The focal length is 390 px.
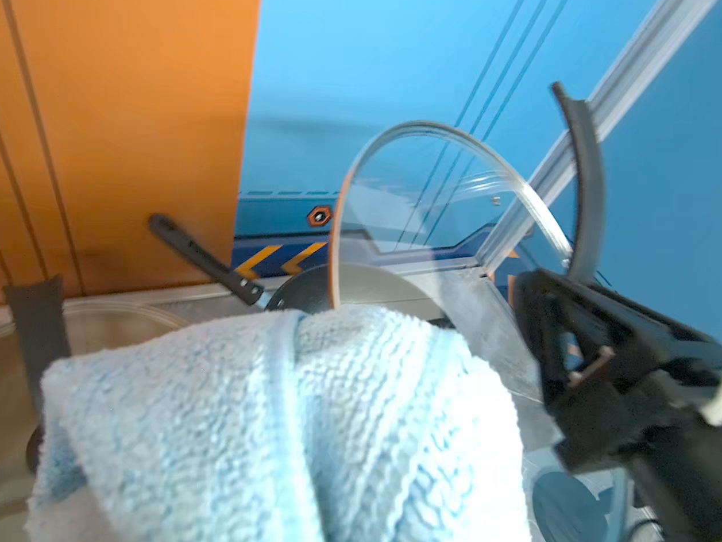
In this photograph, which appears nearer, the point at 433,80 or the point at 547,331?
the point at 547,331

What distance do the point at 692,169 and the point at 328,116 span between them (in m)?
0.553

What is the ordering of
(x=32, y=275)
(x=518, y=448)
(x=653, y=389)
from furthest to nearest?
(x=32, y=275) → (x=653, y=389) → (x=518, y=448)

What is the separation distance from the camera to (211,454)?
2.74 inches

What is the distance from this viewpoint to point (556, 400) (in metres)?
0.207

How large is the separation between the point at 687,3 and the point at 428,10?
0.413 metres

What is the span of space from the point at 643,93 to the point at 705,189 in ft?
0.583

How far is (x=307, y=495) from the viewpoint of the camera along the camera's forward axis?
0.069 metres

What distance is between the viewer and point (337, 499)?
0.227 ft

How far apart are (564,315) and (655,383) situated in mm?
59

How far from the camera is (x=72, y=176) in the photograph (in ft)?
1.372

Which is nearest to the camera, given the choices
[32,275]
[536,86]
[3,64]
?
[3,64]

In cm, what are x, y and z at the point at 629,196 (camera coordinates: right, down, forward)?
(45.8, -11.9, 67.3)

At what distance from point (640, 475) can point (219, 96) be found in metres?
0.462

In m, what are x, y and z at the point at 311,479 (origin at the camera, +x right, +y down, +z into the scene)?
(-0.009, 0.036, 0.071)

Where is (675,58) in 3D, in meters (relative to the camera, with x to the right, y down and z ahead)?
(0.481, -0.304, 0.606)

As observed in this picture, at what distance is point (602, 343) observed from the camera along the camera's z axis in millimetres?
195

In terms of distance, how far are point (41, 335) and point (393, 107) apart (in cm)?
45.8

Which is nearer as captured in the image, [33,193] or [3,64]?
[3,64]

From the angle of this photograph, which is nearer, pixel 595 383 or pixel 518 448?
pixel 518 448

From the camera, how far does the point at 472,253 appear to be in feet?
2.982

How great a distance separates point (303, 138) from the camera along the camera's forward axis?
0.507 m

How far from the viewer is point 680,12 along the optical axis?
1.890ft
